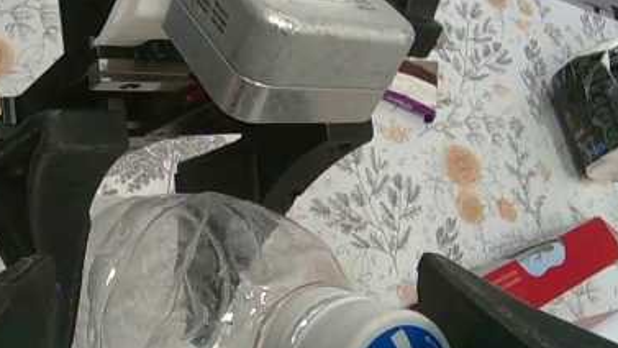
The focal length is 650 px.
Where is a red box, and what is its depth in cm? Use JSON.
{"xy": [554, 266], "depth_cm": 49.6}
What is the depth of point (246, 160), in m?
0.235
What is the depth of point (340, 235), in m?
0.506
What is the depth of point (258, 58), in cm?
12.2
